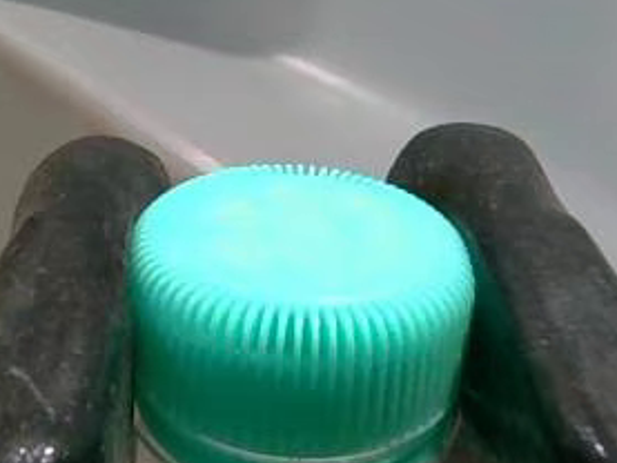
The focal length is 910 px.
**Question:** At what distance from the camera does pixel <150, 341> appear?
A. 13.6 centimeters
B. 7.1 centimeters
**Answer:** B.

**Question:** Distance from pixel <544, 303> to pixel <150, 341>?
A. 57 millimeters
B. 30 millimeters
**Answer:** B.

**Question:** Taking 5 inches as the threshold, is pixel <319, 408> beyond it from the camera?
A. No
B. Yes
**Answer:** A.

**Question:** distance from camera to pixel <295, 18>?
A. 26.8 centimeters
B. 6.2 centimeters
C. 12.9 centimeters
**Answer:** A.

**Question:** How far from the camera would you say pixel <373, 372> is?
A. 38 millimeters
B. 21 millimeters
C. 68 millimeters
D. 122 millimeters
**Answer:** C.

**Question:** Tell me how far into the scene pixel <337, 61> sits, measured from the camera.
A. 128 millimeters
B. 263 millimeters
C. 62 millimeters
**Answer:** B.

